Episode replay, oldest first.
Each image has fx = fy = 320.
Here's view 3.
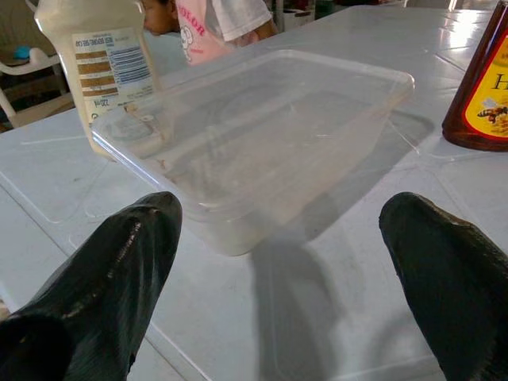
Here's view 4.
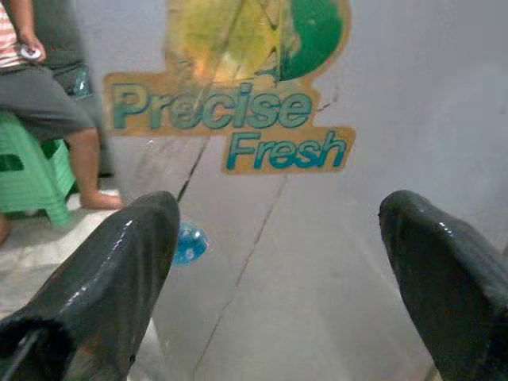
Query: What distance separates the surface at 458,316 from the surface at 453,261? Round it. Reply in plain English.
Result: Measured in 3D, the distance from the surface at 458,316 to the surface at 453,261 is 1 cm.
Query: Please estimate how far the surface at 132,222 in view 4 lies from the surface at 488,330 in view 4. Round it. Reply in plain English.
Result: The Euclidean distance from the surface at 132,222 in view 4 to the surface at 488,330 in view 4 measures 7 cm.
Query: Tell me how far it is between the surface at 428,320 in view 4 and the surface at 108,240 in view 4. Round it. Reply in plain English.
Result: The direct distance between the surface at 428,320 in view 4 and the surface at 108,240 in view 4 works out to 8 cm.
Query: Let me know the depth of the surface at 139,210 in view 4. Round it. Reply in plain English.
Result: The camera sees the surface at 139,210 in view 4 at a depth of 8 cm.
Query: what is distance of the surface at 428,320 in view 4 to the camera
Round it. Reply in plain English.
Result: The z-distance from the camera to the surface at 428,320 in view 4 is 8 cm.
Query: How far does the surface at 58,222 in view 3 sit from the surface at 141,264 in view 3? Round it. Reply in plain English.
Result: As the crow flies, the surface at 141,264 in view 3 to the surface at 58,222 in view 3 is 16 cm.
